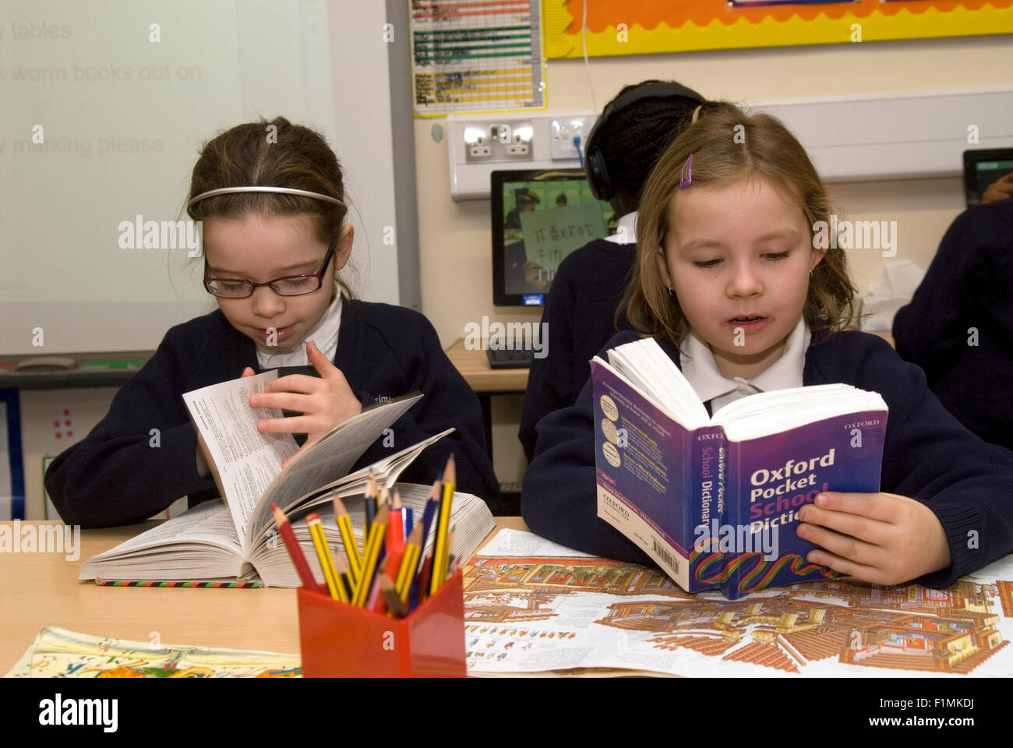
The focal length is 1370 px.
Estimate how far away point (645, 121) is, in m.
1.65
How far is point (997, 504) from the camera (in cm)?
103.7
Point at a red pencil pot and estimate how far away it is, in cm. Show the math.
Pixel: (383, 639)
Opposite edges: (300, 640), (462, 634)
Apparent size = √((462 − 300)² + (640 − 634)²) = 162 px
Real size ≈ 9.6 cm
Depth = focal length × real size / apparent size = 1370 × 9.6 / 162 = 81.2 cm
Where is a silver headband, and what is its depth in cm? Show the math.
Pixel: (266, 191)
Opposite edges: (191, 199), (347, 207)
Apparent size = √((347 − 191)² + (207 − 199)²) = 156 px
Real size ≈ 15.0 cm
Depth = focal length × real size / apparent size = 1370 × 15.0 / 156 = 131.7 cm
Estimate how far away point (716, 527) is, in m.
0.93
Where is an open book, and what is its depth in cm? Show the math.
Pixel: (264, 484)
Opposite edges: (82, 566), (450, 432)
Apparent size = √((450 − 82)² + (566 − 432)²) = 392 px
Real size ≈ 31.4 cm
Depth = focal length × real size / apparent size = 1370 × 31.4 / 392 = 109.7 cm
